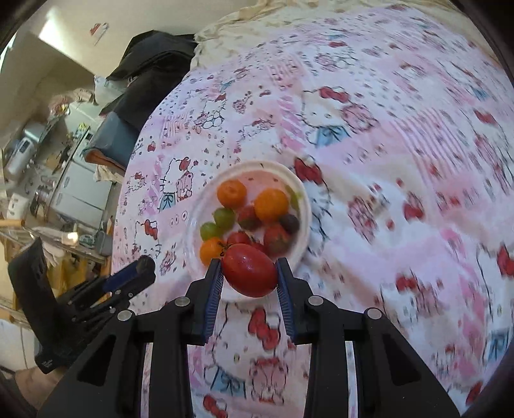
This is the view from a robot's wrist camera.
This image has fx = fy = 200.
**Question:** how far is it the white plate @ <259, 176> to the pink patterned cloth @ <391, 118>
**Answer:** 21.2 cm

**Question:** Tell me if the red tomato @ <249, 270> would slide into a 7 cm opening without touching the sides.
**Answer:** yes

**Question:** Guess how far the pink patterned cloth is from the lens.
**Answer:** 18.8 cm

**Question:** Depth comparison between the white plate and the red tomato @ <249, 270>: which is farther?
**Answer:** the white plate

